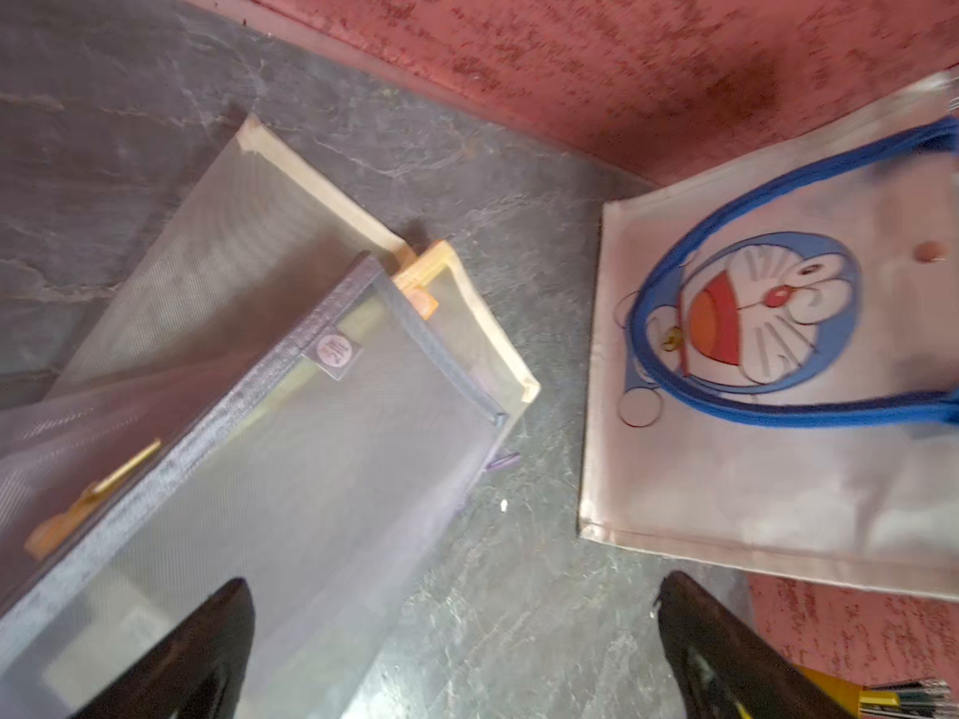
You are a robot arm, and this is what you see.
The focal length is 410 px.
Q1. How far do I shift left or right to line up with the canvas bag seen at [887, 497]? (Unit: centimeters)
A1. 22.8 centimetres to the right

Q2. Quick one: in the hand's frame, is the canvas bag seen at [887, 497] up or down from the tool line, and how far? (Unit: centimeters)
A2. 7.0 centimetres down

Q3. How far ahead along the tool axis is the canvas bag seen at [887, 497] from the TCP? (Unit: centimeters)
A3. Around 10.2 centimetres

